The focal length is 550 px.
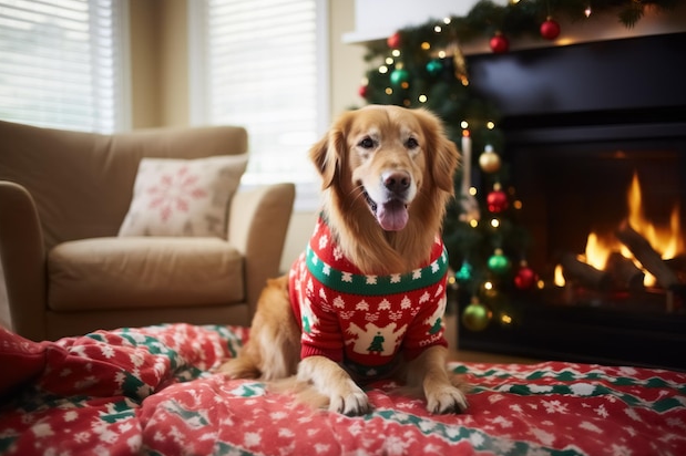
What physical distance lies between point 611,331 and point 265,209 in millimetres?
1689

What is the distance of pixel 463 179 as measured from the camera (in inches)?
110

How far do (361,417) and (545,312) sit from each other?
162 centimetres

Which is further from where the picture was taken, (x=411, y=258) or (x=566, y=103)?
(x=566, y=103)

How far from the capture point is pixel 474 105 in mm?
2708

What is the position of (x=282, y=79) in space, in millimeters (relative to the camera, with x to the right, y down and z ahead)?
(-467, -1141, 4247)

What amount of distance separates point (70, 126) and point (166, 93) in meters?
0.87

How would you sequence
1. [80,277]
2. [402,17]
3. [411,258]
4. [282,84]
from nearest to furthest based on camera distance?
[411,258], [80,277], [402,17], [282,84]

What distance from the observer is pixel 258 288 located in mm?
2617

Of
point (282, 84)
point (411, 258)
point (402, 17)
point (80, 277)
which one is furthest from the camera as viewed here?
point (282, 84)

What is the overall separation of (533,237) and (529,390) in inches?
51.6

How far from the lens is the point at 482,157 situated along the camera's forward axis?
2.63 meters

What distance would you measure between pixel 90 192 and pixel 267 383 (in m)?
1.94

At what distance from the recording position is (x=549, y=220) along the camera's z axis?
2.82 m

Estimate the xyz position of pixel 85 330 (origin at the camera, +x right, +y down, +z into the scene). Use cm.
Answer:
(-113, 45, 243)

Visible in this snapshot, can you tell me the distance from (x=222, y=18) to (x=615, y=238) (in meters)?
3.43

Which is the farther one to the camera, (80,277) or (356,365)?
(80,277)

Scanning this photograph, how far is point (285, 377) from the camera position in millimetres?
1842

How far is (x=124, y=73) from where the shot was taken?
4.54m

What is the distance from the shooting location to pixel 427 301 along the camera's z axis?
1.63m

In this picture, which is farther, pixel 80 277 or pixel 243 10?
pixel 243 10

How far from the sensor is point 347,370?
70.5 inches

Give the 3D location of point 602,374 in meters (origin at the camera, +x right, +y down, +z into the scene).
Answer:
(0.84, 0.48, 1.80)
